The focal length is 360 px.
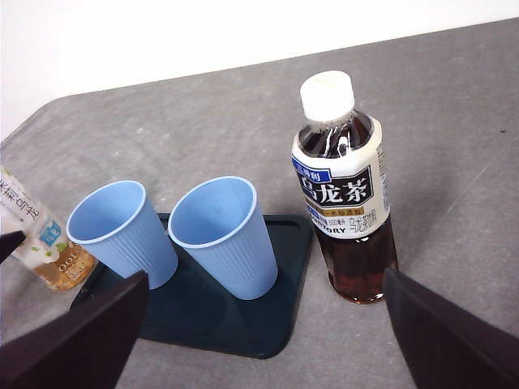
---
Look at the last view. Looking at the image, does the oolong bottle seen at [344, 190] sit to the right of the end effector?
yes

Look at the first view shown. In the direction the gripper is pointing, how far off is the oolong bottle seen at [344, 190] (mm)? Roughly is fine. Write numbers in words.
one hundred thirteen millimetres

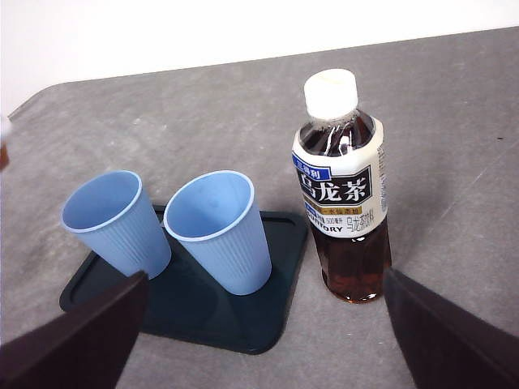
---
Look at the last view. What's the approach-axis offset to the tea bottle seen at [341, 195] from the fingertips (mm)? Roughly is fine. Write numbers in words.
one hundred sixteen millimetres

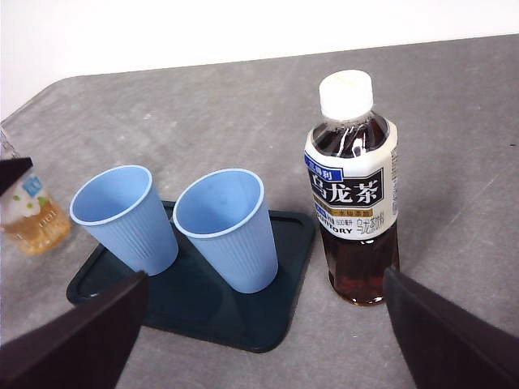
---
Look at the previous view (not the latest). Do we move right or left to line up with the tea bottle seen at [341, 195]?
right

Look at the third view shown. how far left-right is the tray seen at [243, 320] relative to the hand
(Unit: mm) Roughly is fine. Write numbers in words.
left twenty-two millimetres

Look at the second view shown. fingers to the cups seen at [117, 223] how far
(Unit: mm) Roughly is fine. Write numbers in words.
two hundred fifty-seven millimetres

